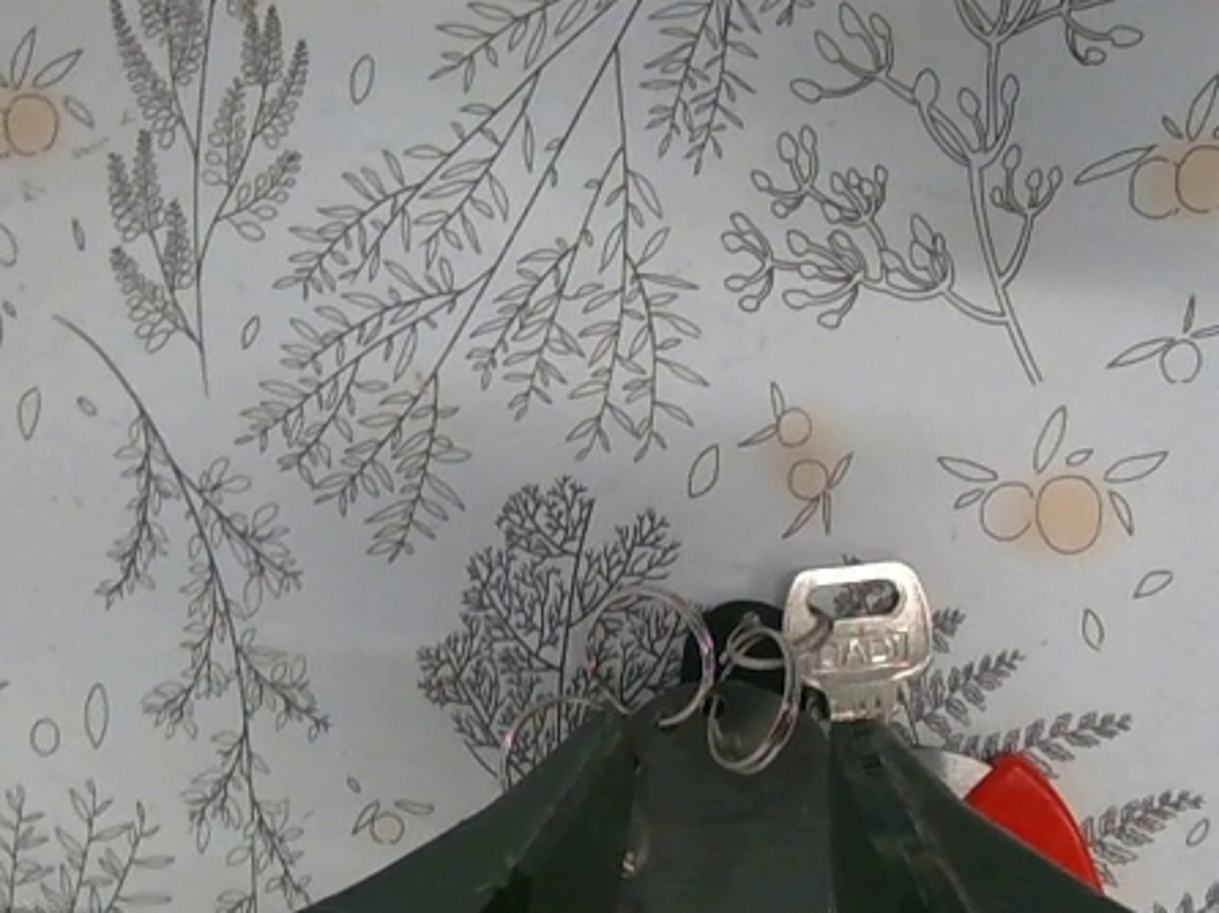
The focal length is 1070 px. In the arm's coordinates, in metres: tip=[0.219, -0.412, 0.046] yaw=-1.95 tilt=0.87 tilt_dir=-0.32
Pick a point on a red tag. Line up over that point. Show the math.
Red tag: at (1012, 794)
Spot straight below the gripper: (739, 711)
Error right in the picture ~ 0.045 m
Error up in the picture ~ -0.013 m
Picture right, in the arm's axes = (cos(yaw), sin(yaw)) = (cos(-1.95), sin(-1.95)) = (-0.370, -0.929)
Picture up, in the arm's axes = (-sin(yaw), cos(yaw)) = (0.929, -0.370)
Move = error right * picture right + error up * picture up = 0.045 * (-0.370, -0.929) + (-0.013) * (0.929, -0.370) = (-0.029, -0.037) m
New position = tip + move = (0.219, -0.412) + (-0.029, -0.037) = (0.190, -0.449) m
Distance to move = sqrt((-0.029)**2 + (-0.037)**2) = 0.047 m
Already lined up (within 0.02 m)? 0.047 >= 0.02, so no
